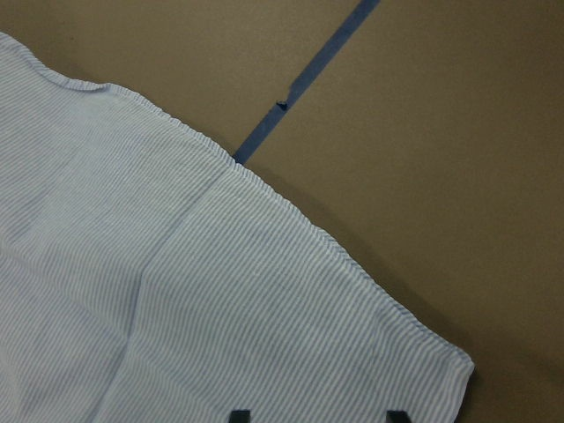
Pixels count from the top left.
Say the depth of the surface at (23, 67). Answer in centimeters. 30 cm from the camera.
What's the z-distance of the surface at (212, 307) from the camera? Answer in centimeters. Estimated at 21 cm.
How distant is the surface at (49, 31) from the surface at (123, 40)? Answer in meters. My estimate is 0.08 m.
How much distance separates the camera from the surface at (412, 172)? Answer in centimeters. That's 21 cm.
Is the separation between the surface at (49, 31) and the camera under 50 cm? yes
